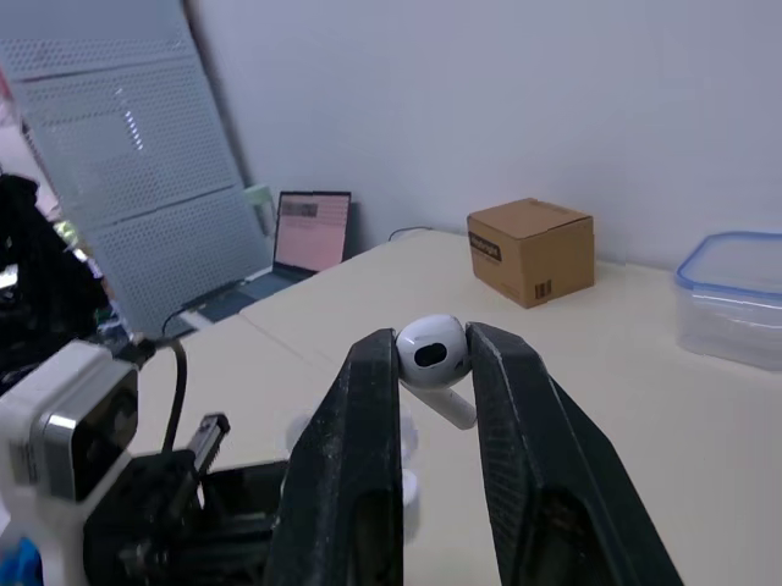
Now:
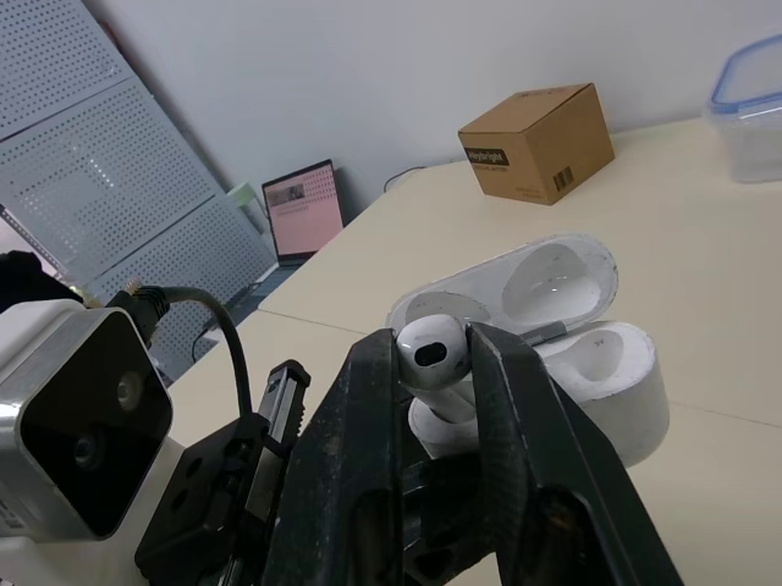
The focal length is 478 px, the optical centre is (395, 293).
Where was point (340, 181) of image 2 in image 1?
[353, 214]
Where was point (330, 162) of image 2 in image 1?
[349, 195]
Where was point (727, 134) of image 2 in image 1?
[685, 304]
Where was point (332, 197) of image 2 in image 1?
[341, 226]
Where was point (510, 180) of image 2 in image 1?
[498, 274]
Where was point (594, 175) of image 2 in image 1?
[571, 295]
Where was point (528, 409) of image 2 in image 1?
on the gripper
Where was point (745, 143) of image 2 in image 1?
[697, 317]
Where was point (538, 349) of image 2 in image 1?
hidden
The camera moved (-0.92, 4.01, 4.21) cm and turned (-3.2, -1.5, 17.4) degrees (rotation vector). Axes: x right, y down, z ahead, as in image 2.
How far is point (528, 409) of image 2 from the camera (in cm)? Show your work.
Same point in image 1: it moves with the camera, so can't triangulate
Estimated depth ≈ 6.9 cm
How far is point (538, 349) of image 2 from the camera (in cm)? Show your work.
Same point in image 1: hidden, so can't triangulate
Estimated depth ≈ 11.4 cm
